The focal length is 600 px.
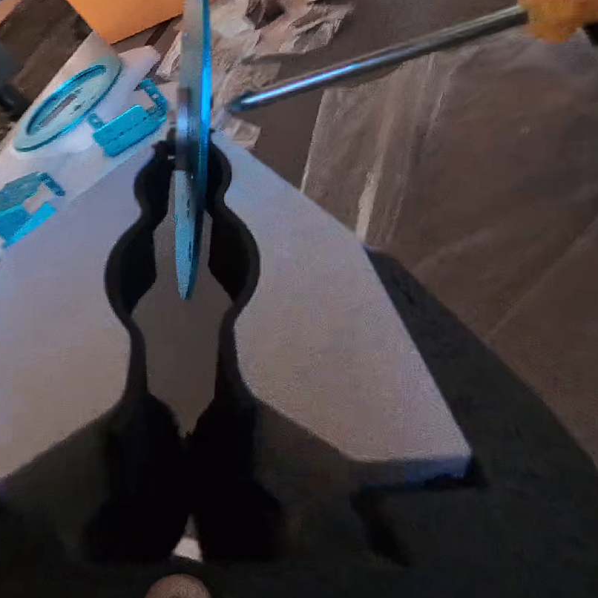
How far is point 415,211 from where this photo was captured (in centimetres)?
25.0

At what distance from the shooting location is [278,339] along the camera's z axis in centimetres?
8.4

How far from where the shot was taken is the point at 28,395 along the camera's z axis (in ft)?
0.23

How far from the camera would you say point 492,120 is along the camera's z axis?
0.26 meters

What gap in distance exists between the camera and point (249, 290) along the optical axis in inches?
3.79

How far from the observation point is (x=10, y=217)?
1.278ft

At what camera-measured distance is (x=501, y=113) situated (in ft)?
0.85

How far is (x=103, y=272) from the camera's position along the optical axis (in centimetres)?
8.8
